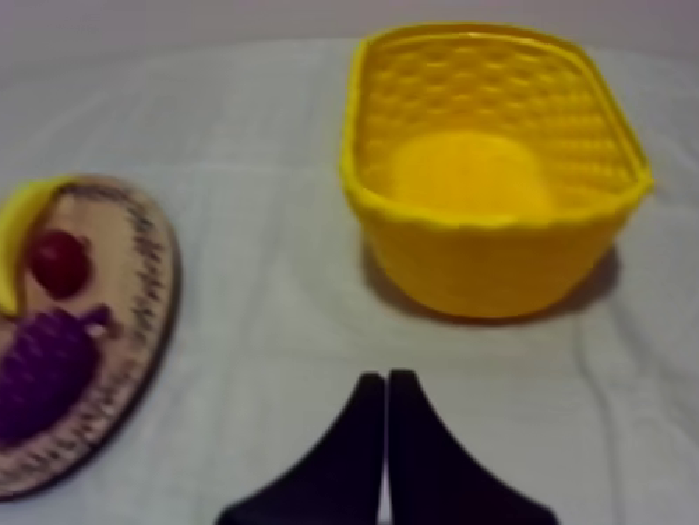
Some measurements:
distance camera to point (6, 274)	0.39m
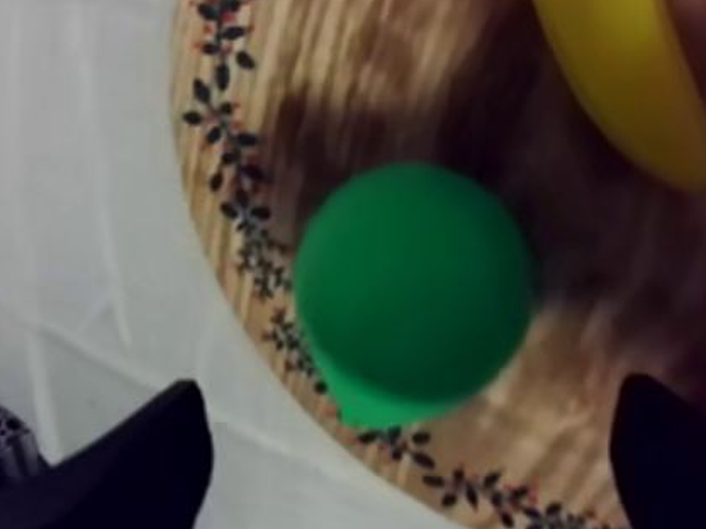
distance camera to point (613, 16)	0.13m
